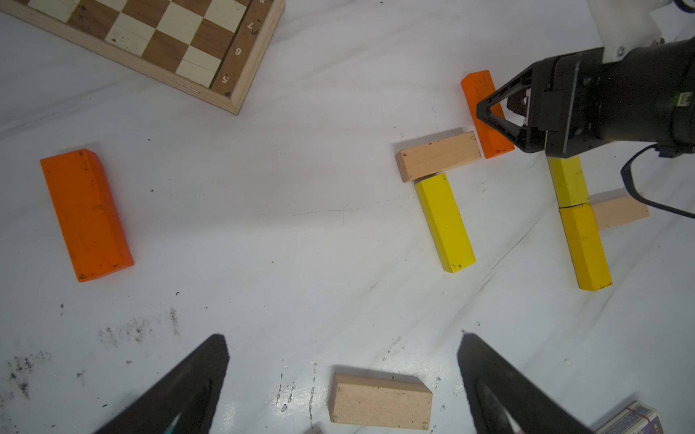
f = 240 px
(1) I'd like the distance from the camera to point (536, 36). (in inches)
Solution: Somewhere near 12.3 in.
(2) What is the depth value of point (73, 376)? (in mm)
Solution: I'd estimate 176 mm.
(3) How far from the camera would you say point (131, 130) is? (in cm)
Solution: It's 20.2 cm away.
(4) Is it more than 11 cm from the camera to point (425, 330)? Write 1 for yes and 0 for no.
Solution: 1
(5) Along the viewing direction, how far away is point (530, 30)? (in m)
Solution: Looks like 0.311 m.
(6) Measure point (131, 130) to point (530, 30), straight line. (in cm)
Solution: Around 45.6 cm.
